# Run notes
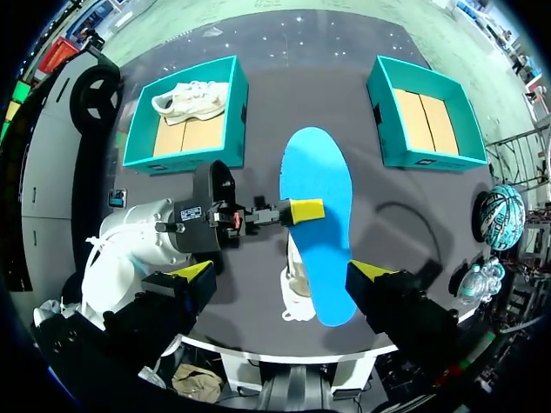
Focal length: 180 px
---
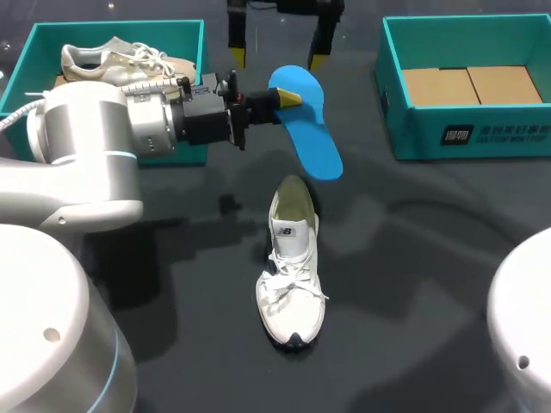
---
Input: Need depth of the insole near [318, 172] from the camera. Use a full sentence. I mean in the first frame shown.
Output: The camera is separated from the insole near [318, 172] by 214 mm.
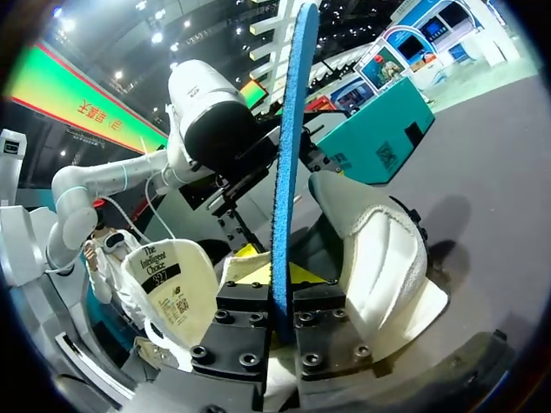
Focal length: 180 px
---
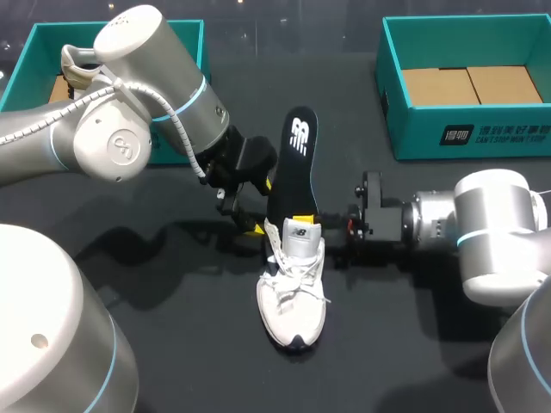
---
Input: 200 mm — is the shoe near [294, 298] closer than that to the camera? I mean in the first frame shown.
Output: no
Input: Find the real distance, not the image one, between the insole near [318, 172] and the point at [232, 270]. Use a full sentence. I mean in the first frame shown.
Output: Taking depth into account, the insole near [318, 172] and the point at [232, 270] are 401 mm apart.
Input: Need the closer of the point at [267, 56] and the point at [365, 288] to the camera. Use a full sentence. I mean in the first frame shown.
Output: Comparing how far the point at [267, 56] and the point at [365, 288] are from the camera, the nearer is the point at [365, 288].
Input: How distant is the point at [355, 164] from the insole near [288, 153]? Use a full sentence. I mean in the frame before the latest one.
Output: The direct distance between the insole near [288, 153] and the point at [355, 164] works out to 333 mm.
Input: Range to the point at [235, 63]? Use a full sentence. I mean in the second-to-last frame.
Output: The camera's distance to the point at [235, 63] comes out to 5074 mm.
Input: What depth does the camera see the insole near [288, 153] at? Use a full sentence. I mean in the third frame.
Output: The distance between the lens and the insole near [288, 153] is 75 mm.
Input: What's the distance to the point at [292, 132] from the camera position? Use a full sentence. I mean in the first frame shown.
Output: The point at [292, 132] appears at a camera distance of 487 mm.
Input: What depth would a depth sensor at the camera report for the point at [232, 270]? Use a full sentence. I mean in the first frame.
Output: The distance between the lens and the point at [232, 270] is 498 mm.
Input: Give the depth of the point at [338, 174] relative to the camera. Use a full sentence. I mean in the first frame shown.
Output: The point at [338, 174] has a depth from the camera of 212 mm.
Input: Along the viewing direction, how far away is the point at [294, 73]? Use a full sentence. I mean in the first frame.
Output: Judging by eye, the point at [294, 73] is 493 mm from the camera.
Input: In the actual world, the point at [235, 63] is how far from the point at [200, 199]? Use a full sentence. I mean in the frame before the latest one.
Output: Between the point at [235, 63] and the point at [200, 199], the distance is 5619 mm.
